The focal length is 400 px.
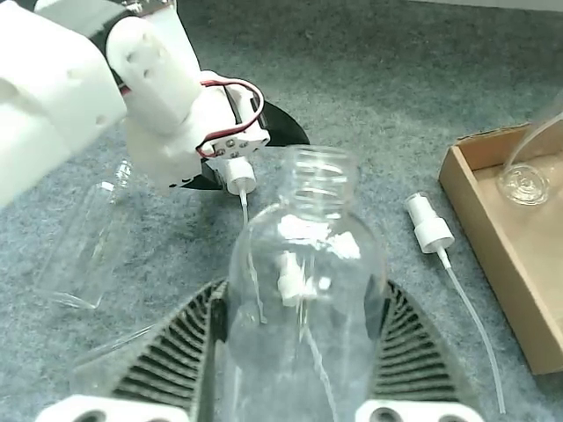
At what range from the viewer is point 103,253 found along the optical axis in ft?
0.989

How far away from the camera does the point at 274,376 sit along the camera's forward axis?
5.00 inches

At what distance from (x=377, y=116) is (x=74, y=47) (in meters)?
0.252

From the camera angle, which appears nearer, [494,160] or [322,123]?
[494,160]

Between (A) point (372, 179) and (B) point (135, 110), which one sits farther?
(A) point (372, 179)

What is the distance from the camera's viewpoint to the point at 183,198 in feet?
1.050

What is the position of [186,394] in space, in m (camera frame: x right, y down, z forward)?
(-0.025, 0.044, 0.096)

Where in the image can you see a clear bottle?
[304,255]

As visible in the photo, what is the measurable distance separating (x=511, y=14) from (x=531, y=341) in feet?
1.070

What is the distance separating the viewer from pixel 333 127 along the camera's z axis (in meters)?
0.345

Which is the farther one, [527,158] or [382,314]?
[527,158]

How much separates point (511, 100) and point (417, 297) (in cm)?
20.2

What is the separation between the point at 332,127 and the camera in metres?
0.345

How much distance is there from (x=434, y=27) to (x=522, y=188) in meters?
0.190

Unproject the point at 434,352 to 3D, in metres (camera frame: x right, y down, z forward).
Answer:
(0.038, 0.038, 0.107)

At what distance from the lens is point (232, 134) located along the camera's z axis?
0.757ft

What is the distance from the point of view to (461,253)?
0.934 ft

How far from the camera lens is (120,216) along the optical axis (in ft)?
1.036
